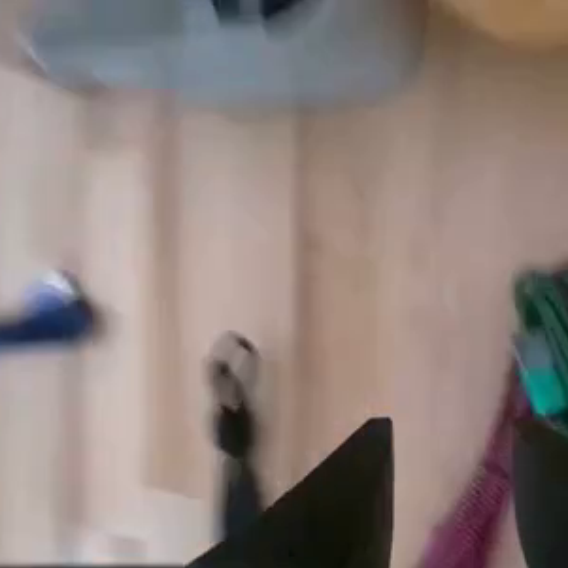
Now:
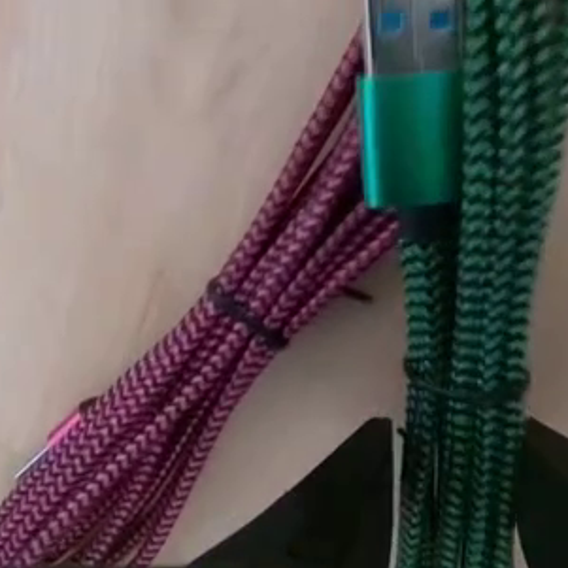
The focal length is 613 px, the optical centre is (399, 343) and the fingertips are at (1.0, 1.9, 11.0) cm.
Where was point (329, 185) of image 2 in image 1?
[519, 409]
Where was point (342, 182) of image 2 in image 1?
[524, 413]
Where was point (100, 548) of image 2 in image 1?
out of view
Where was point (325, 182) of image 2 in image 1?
[517, 408]
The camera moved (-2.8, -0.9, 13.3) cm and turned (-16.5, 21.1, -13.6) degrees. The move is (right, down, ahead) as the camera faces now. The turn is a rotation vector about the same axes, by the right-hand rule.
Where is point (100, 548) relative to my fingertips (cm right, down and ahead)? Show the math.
Match in image 1: out of view, so can't triangulate
Depth by eye ≈ 11.9 cm
Right of the camera = (x - centre x) * depth / focal length = (100 - 399) * 11.9 / 613 = -5.8 cm
Down from the camera = (y - centre y) * depth / focal length = (548 - 343) * 11.9 / 613 = 4.0 cm
Offset = (right, down, depth) - fingertips = (-5.8, 4.0, 11.9) - (1.0, 1.9, 11.0) = (-6.8, 2.1, 0.9) cm
Between the fingers? no
